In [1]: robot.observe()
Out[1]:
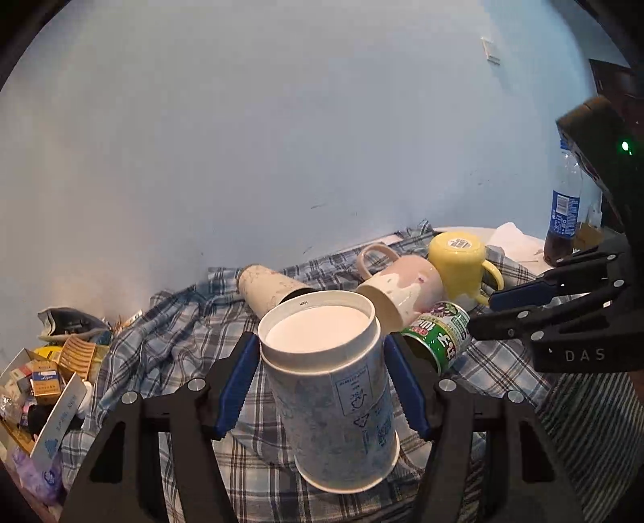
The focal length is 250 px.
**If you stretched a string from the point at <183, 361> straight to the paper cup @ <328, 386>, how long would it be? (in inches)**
about 11.9 inches

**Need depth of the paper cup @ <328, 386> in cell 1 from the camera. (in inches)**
about 3.9 inches

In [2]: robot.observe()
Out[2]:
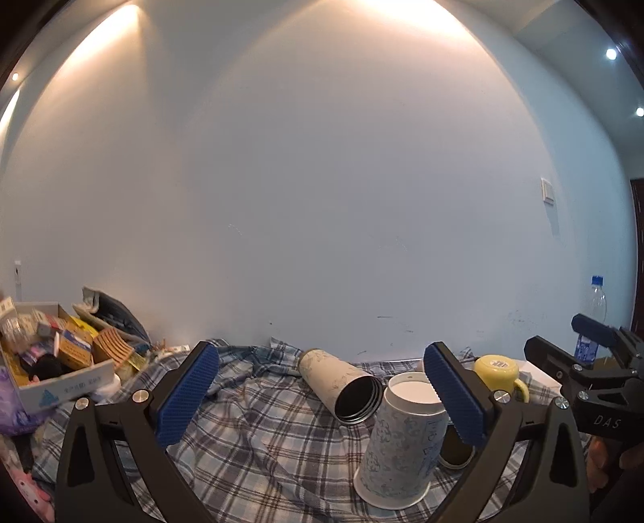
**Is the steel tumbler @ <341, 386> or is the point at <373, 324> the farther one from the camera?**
the point at <373, 324>

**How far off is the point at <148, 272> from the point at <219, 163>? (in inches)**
about 12.3 inches

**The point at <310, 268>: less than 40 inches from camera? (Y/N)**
Y

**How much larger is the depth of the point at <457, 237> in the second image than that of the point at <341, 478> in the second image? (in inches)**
about 14.3 inches

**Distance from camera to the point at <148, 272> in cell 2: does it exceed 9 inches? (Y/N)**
Y

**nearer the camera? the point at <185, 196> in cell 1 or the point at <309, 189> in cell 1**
the point at <185, 196> in cell 1

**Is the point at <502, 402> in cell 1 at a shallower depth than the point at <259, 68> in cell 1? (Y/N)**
Y

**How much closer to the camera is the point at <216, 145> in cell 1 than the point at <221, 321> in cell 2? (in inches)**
5.4 inches

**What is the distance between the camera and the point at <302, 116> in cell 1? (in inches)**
about 16.1 inches

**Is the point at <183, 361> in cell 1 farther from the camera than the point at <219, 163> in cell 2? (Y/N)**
N

